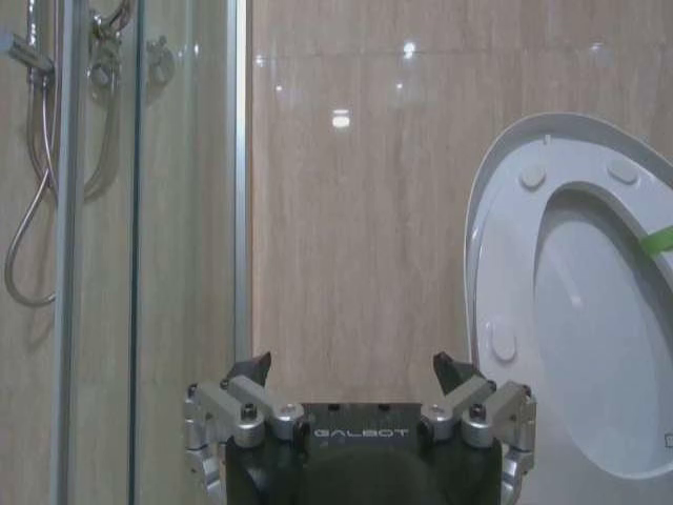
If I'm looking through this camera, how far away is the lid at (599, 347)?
488 millimetres
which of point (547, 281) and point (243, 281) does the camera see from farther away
point (243, 281)
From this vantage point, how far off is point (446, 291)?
784 millimetres
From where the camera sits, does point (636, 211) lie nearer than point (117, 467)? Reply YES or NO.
NO
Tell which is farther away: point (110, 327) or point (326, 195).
point (326, 195)
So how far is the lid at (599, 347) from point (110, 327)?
639 millimetres
